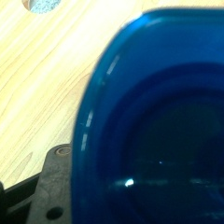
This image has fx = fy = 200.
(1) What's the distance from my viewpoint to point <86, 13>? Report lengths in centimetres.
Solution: 21.9
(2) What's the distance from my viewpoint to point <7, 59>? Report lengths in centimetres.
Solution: 22.7
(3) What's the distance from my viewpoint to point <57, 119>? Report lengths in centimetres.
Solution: 20.8
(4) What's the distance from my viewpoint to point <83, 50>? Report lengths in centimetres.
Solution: 21.4
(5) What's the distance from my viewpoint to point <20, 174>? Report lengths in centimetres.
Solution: 20.7
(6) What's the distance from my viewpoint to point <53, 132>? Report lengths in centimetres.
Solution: 20.7
